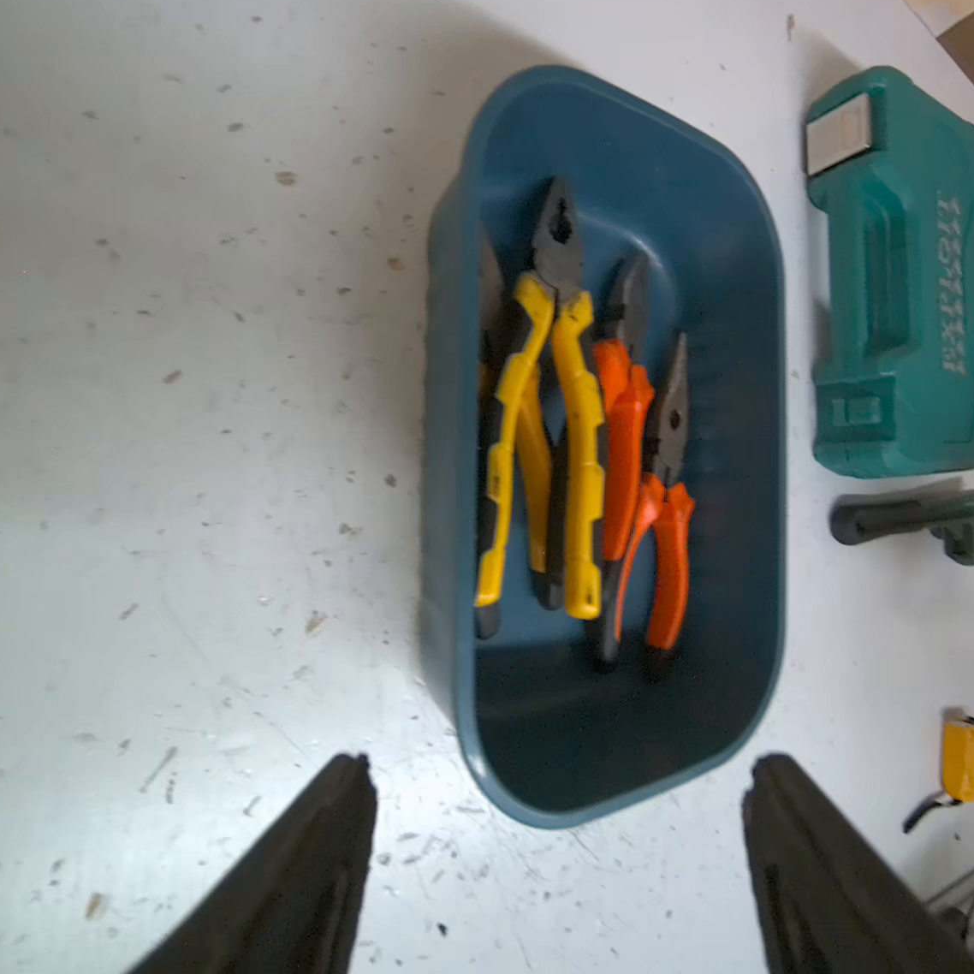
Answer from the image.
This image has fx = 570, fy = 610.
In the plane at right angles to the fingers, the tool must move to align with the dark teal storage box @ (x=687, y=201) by 5.9 centimetres to the right and 6.6 centimetres up.
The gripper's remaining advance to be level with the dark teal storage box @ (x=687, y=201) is 22.7 centimetres.
